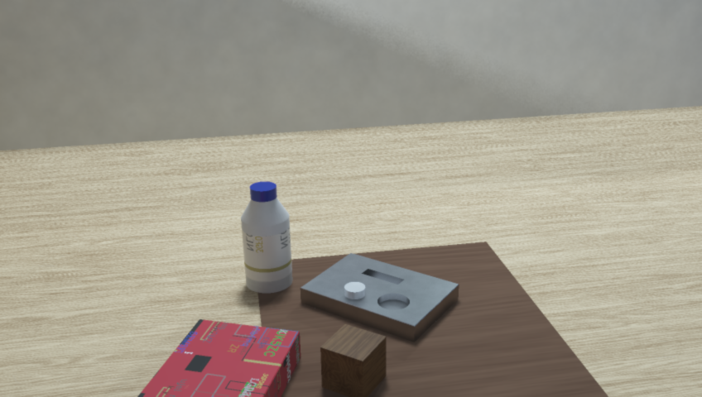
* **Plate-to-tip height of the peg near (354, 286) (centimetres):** 0.9
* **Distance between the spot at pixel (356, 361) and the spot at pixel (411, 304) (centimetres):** 14.5
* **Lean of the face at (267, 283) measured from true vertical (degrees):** 1
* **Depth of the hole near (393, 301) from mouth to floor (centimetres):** 0.8
